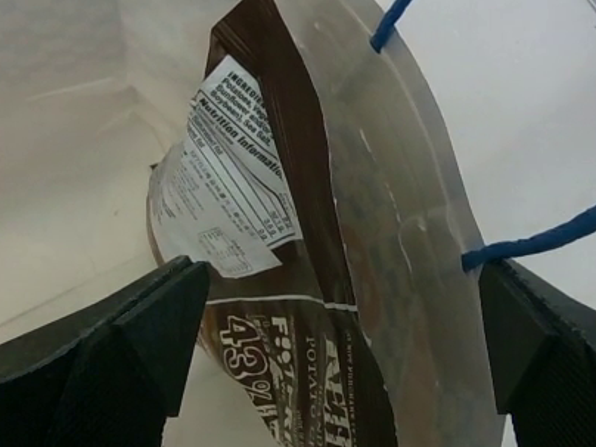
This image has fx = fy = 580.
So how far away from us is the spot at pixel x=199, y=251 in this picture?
10.1 inches
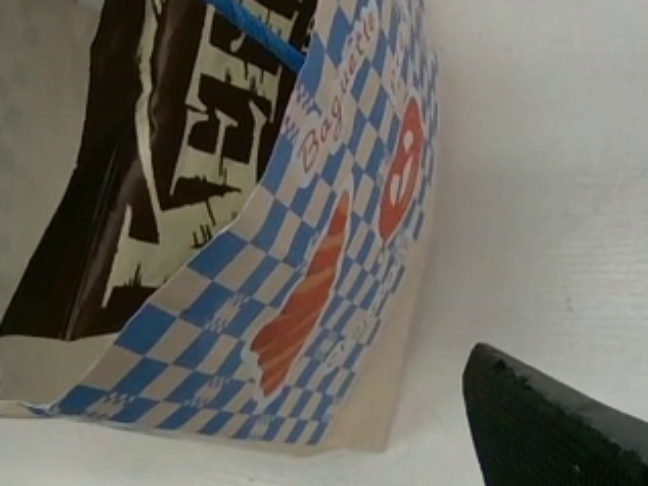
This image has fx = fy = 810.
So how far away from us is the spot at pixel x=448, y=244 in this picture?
17.0 inches
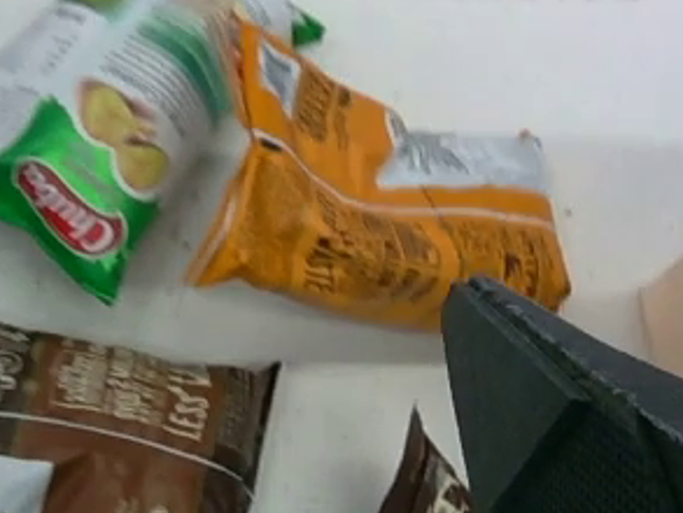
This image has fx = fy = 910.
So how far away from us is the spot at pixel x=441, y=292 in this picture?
20.0 inches
